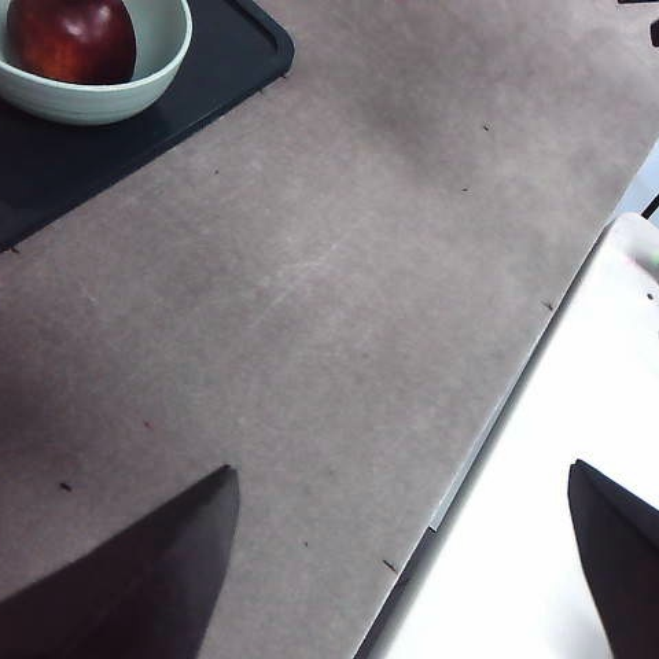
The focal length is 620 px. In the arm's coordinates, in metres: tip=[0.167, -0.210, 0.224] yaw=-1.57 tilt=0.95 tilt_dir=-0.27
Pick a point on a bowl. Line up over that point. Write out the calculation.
Bowl: pixel (162, 21)
Going straight down, the gripper lands at: (251, 610)
Gap right in the picture ≈ -0.097 m
Gap up in the picture ≈ 0.300 m
Picture right, in the arm's axes = (cos(yaw), sin(yaw)) = (cos(-1.57), sin(-1.57)) = (0.001, -1.000)
Picture up, in the arm's axes = (-sin(yaw), cos(yaw)) = (1.000, 0.001)
Move = gap right × picture right + gap up × picture up = -0.097 × (0.001, -1.000) + 0.300 × (1.000, 0.001) = (0.300, 0.097) m
Goal = tip + move = (0.167, -0.210) + (0.300, 0.097) = (0.467, -0.113) m
Distance to move = √(0.300² + 0.097²) = 0.315 m
Lined up before moving (within 0.02 m)? 0.315 ≥ 0.02, so no
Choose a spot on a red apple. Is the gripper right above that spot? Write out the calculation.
Red apple: pixel (80, 41)
Going straight down, the gripper lands at: (251, 610)
Gap right in the picture ≈ -0.128 m
Gap up in the picture ≈ 0.250 m
Picture right, in the arm's axes = (cos(yaw), sin(yaw)) = (cos(-1.57), sin(-1.57)) = (0.001, -1.000)
Picture up, in the arm's axes = (-sin(yaw), cos(yaw)) = (1.000, 0.001)
Move = gap right × picture right + gap up × picture up = -0.128 × (0.001, -1.000) + 0.250 × (1.000, 0.001) = (0.250, 0.128) m
Goal = tip + move = (0.167, -0.210) + (0.250, 0.128) = (0.417, -0.082) m
Distance to move = √(0.250² + 0.128²) = 0.281 m
Lined up (within 0.02 m)? 0.281 ≥ 0.02, so no
